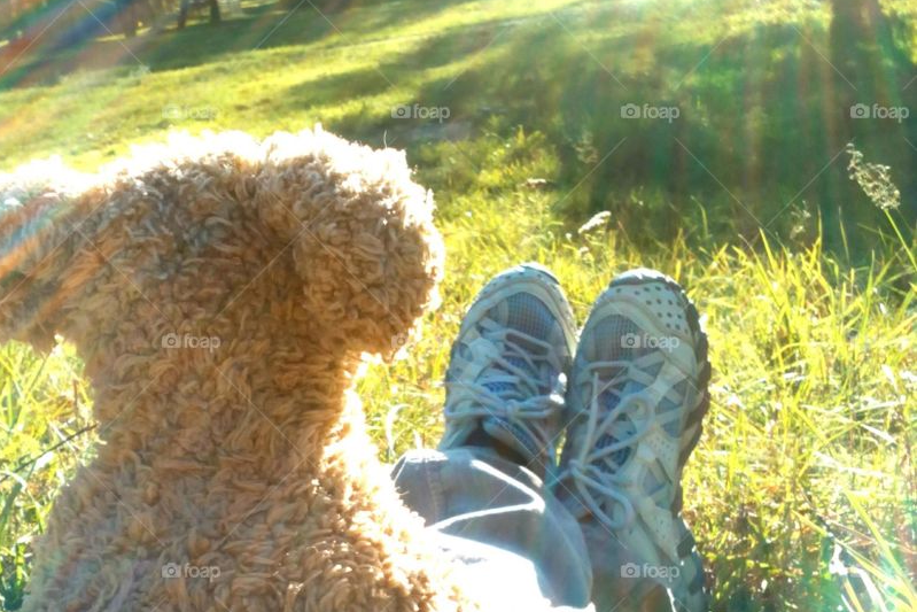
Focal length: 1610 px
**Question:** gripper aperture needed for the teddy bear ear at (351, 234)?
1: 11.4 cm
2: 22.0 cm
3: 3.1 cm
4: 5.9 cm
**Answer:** 4

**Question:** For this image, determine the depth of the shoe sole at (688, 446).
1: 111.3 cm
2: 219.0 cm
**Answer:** 1

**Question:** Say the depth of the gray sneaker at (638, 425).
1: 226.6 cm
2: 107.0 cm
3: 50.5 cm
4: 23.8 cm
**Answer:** 2

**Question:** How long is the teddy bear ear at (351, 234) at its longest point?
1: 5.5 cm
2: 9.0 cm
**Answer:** 2

